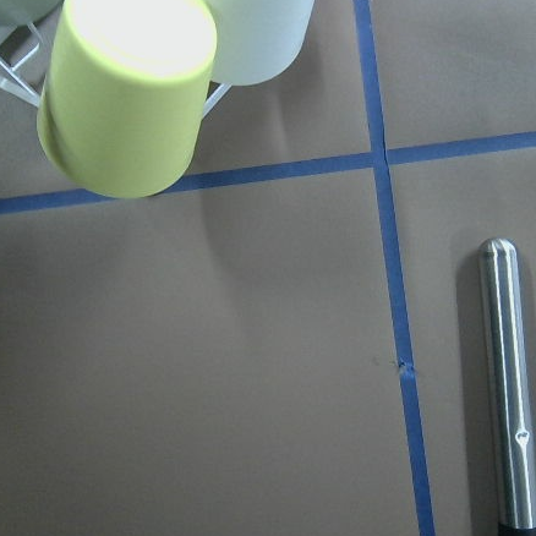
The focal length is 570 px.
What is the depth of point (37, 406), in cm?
36.3
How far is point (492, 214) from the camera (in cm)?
36.0
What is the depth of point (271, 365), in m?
0.361
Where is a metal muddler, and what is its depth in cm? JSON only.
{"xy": [503, 315], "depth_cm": 34.3}
